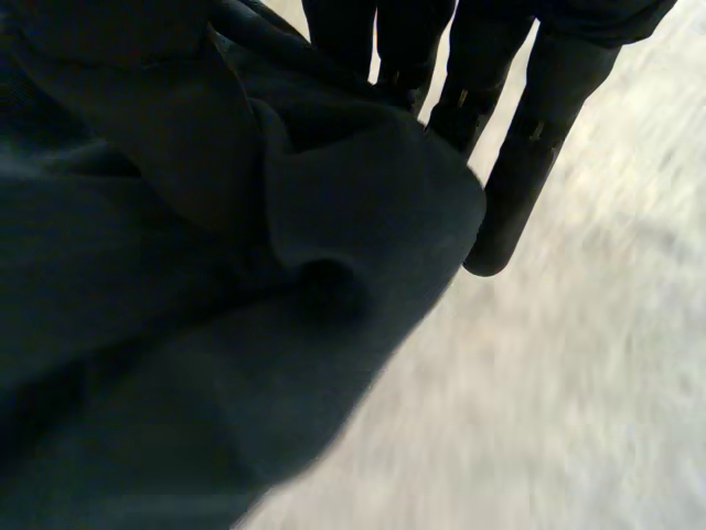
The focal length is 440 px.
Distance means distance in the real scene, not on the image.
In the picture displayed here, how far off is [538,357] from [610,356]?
69 millimetres

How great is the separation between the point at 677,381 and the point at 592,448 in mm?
106

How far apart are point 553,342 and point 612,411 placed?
82mm

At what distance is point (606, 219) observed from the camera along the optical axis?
482 millimetres

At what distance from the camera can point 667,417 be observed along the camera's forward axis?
410 mm

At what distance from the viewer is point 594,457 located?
1.344 feet

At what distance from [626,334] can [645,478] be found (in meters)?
0.13

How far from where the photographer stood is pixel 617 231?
18.70 inches

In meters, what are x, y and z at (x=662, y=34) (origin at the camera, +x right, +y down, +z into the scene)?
(0.396, -0.286, 0.544)

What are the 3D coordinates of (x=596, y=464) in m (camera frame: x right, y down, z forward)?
(0.234, 0.192, 0.407)

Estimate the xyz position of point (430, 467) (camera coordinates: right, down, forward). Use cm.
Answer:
(8.1, 20.6, 43.2)

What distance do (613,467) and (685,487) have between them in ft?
0.19

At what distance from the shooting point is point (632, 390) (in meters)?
0.42

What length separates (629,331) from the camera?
440 mm

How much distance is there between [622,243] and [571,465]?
23.8 cm

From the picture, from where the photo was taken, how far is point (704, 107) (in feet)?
1.65

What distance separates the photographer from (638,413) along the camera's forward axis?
415 millimetres

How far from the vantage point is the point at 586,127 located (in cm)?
52.4
